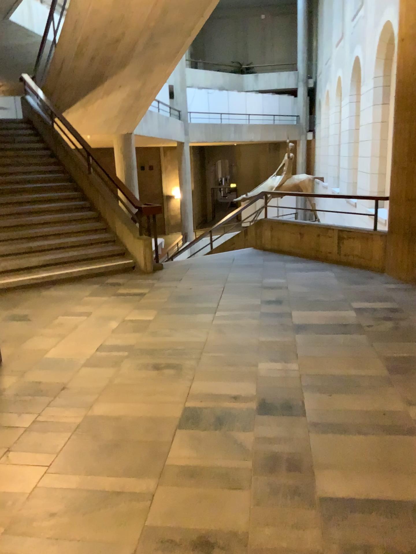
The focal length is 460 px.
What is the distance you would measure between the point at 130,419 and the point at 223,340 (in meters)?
1.35

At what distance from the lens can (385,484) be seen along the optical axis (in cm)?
217

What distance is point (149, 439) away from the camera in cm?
262

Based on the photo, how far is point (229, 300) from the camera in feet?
16.4

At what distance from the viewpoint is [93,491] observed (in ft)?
7.29

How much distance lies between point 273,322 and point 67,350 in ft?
6.05

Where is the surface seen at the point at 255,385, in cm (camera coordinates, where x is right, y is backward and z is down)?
(33, -317, 78)

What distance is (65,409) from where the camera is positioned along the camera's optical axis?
2.96 metres

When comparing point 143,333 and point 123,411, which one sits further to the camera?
point 143,333

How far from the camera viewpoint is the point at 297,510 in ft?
6.68

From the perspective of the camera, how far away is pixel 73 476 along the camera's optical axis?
91.7 inches

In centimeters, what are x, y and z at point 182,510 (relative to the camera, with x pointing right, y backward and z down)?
(-11, -207, 107)

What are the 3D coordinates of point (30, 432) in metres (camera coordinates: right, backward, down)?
(-1.04, -2.71, 0.95)

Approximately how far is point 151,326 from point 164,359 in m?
0.75

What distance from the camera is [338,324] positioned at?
4172mm

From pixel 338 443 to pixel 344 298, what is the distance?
2601 mm

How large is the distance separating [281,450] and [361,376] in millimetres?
1040

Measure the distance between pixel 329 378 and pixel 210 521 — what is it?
59.0 inches

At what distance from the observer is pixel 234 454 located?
2.45 meters
